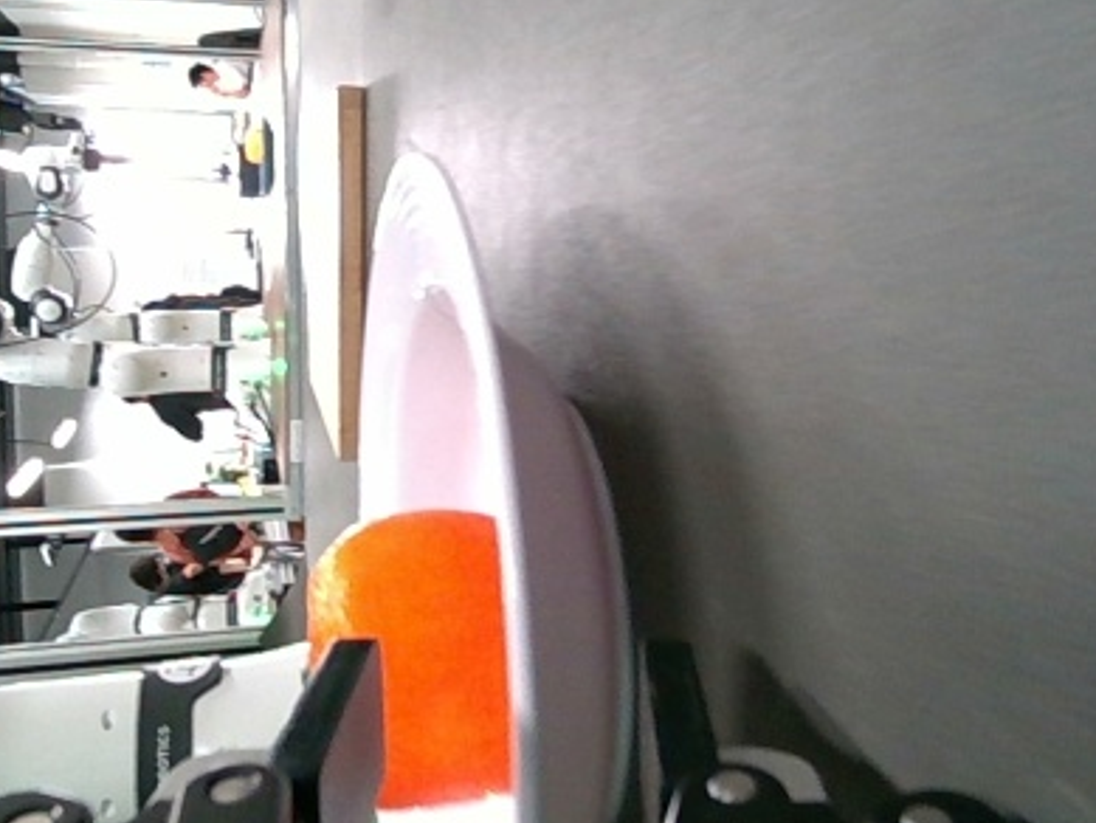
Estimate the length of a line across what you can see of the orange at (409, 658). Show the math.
True size ≈ 5.5 cm
Opposite edges: (399, 515), (420, 807)
Apparent size = √((420 - 399)² + (807 - 515)²) = 293 px
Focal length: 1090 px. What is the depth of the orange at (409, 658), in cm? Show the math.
Distance from the camera = focal length × true size / apparent size = 1090 × 5.5 / 293 = 20.5 cm
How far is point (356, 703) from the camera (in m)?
0.150
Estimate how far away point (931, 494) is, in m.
0.121
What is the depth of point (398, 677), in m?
0.193
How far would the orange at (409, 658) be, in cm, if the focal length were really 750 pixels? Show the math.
Distance from the camera = focal length × true size / apparent size = 750 × 5.5 / 293 = 14.1 cm
